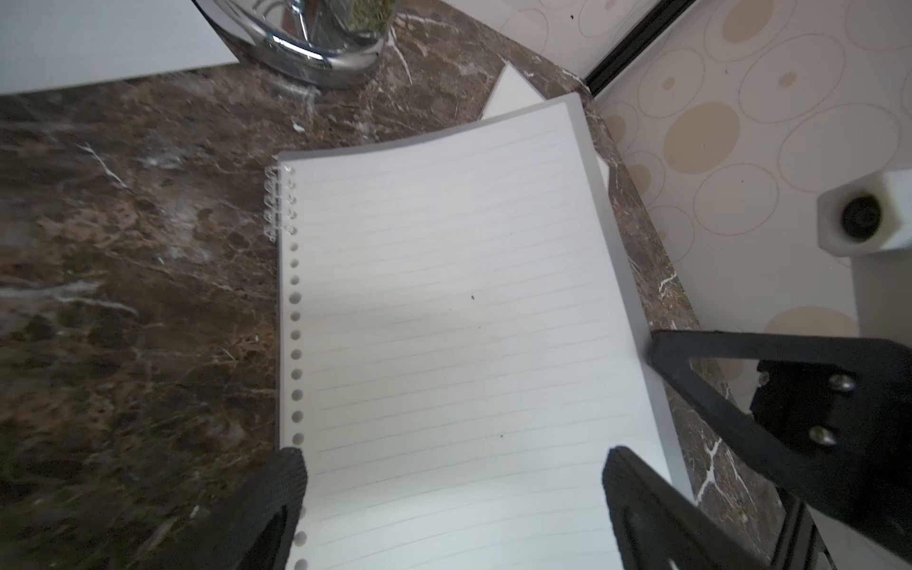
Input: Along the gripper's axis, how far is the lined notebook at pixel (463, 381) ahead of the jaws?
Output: 73 mm along the approach axis.
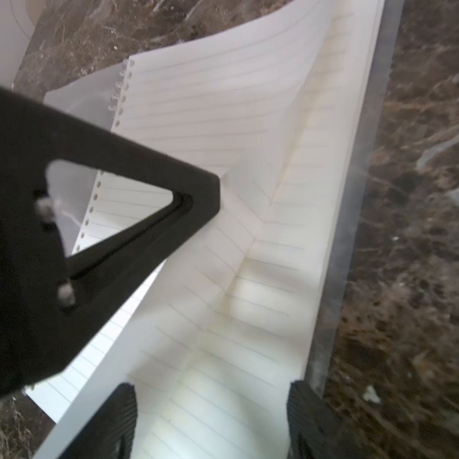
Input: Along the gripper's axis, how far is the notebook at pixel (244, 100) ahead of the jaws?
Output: 111 mm along the approach axis.
